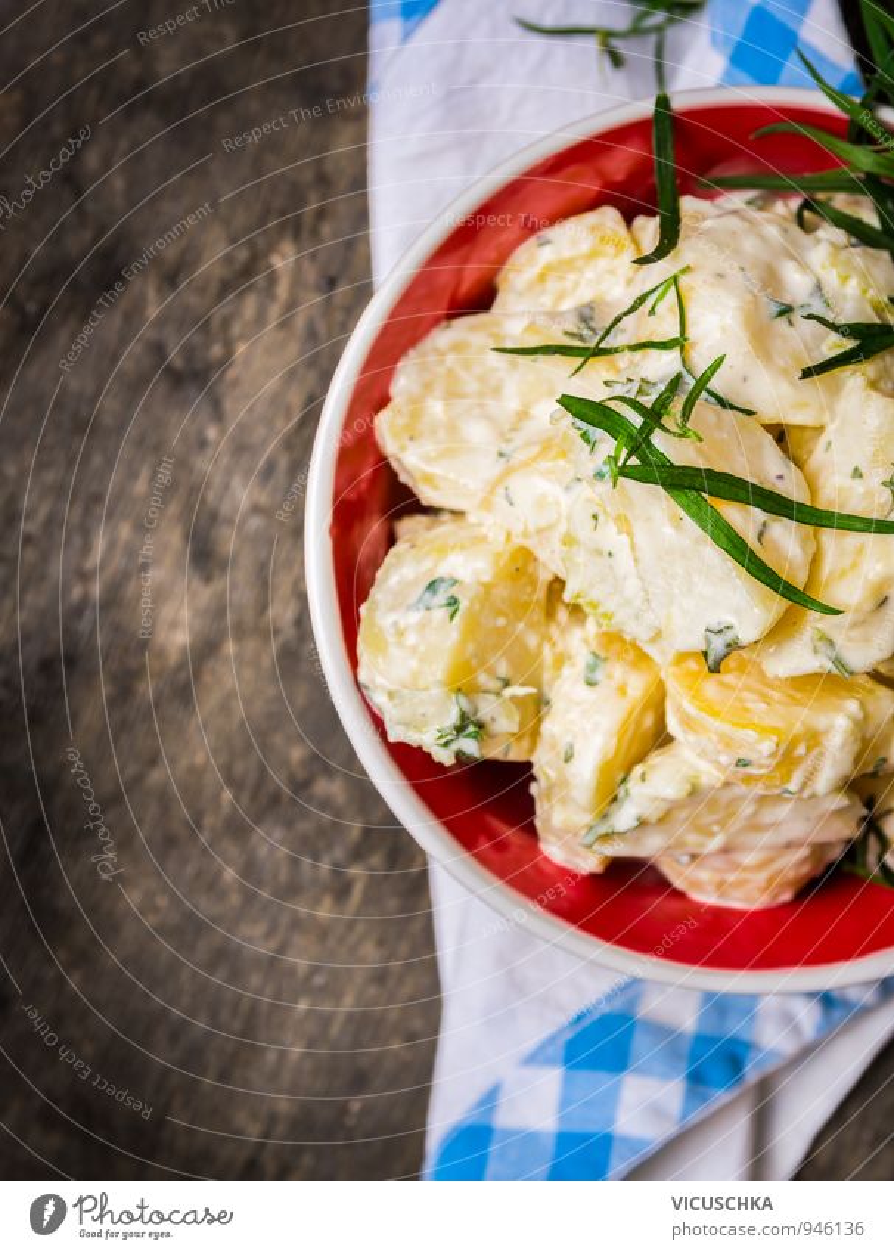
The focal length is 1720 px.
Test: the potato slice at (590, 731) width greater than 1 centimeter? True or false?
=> True
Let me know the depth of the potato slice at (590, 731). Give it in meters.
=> ~0.301 meters
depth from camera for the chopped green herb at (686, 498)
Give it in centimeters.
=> ~27.4 centimeters
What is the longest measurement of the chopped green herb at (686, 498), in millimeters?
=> ~56 millimeters
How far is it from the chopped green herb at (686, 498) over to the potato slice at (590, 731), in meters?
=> ~0.049 meters
